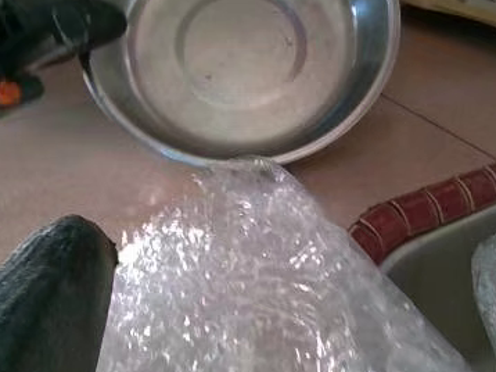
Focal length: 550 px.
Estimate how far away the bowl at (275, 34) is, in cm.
28.5
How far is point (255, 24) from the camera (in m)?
0.297
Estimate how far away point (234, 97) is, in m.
0.297
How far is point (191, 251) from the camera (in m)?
0.194
